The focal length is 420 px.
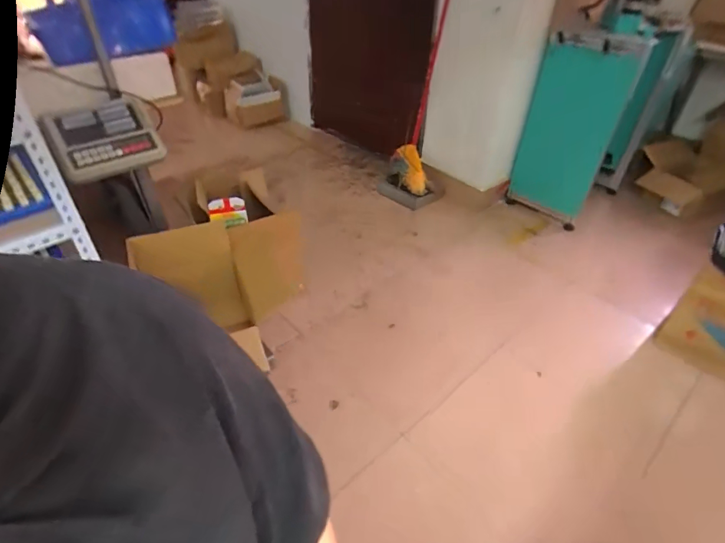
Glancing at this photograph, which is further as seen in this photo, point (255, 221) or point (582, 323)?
point (582, 323)

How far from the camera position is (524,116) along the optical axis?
1.733 meters

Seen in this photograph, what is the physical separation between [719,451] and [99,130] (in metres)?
2.363

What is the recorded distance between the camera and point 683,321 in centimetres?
128.9

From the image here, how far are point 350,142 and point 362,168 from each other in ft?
1.025

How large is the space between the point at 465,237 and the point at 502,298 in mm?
349

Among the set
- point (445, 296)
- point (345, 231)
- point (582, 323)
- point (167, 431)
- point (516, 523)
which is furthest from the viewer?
point (345, 231)

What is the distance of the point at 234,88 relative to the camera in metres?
2.535

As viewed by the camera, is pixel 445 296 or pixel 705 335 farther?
pixel 445 296

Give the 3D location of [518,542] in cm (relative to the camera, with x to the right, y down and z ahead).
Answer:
(35.8, 62.3, 96.0)

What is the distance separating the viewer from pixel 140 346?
0.565 feet

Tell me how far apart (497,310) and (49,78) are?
148.1 centimetres

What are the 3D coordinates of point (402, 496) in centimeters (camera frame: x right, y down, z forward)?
(10.1, 57.1, 106.1)

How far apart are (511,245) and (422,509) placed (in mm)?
1137

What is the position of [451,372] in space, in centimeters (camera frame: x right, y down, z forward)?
(28.3, 32.1, 132.6)

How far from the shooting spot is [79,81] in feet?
3.518

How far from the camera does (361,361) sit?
4.569 ft

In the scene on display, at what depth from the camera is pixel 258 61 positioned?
2.577m

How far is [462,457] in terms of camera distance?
1.111 m

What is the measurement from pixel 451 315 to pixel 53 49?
1.386m

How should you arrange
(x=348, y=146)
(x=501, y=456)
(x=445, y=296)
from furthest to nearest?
1. (x=348, y=146)
2. (x=445, y=296)
3. (x=501, y=456)

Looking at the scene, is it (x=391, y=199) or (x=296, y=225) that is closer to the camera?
(x=296, y=225)

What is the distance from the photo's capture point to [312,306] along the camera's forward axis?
61.32 inches
